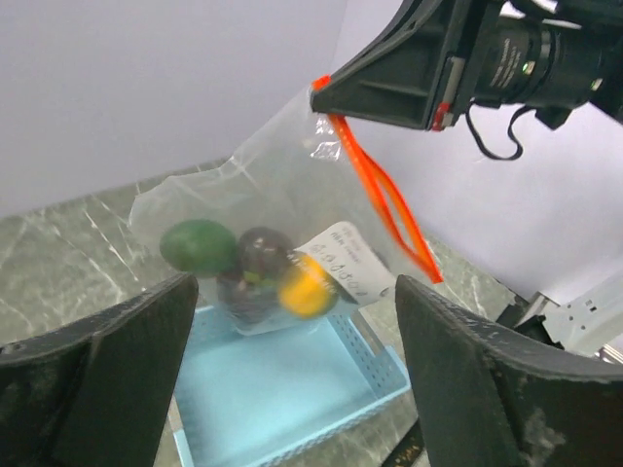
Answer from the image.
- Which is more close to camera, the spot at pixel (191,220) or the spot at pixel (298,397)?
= spot at pixel (191,220)
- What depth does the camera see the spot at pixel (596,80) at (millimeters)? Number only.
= 264
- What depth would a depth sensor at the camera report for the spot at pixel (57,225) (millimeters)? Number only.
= 676
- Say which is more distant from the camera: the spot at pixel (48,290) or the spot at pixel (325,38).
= spot at pixel (325,38)
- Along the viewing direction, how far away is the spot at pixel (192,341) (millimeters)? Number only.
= 528
